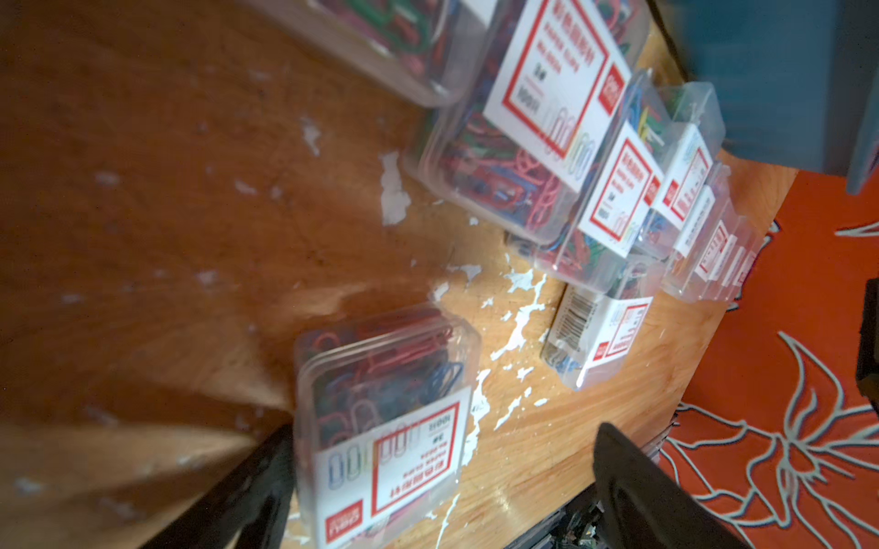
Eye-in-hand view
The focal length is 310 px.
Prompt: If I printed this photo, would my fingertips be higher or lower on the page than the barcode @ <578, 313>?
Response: Lower

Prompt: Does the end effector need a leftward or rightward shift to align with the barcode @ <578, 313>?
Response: Right

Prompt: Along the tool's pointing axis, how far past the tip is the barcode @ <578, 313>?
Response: 2.4 in

